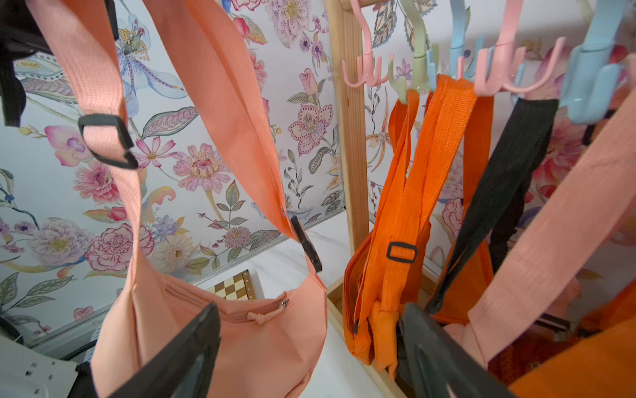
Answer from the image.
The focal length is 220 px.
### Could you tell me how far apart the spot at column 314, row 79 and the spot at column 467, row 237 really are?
About 58.7 cm

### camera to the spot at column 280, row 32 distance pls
About 58.0 cm

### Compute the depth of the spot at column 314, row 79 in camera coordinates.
About 66.2 cm

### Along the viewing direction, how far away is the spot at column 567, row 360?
About 16.4 cm

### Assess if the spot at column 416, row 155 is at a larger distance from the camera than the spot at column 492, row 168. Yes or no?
Yes

